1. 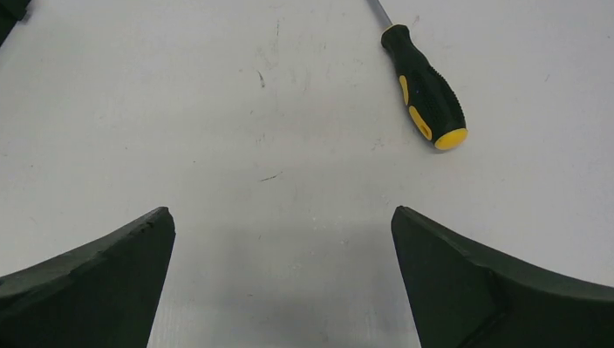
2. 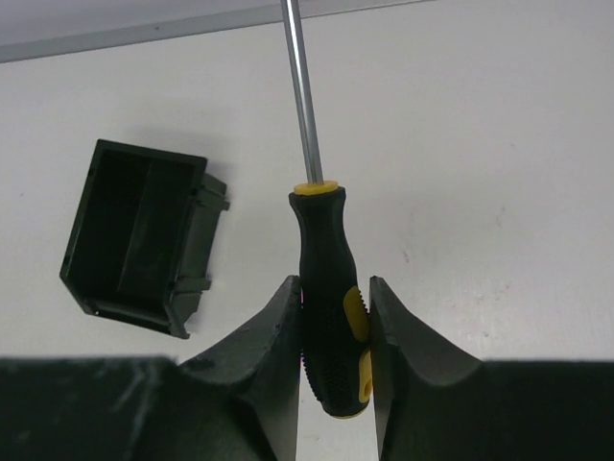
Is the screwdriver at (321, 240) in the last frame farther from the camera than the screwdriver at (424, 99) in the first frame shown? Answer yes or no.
No.
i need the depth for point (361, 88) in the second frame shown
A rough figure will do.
Around 46 cm.
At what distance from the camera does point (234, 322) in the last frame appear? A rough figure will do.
Around 45 cm.
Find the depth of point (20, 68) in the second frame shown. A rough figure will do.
Around 57 cm.
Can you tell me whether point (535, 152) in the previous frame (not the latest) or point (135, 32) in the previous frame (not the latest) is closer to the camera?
Point (535, 152) in the previous frame (not the latest).
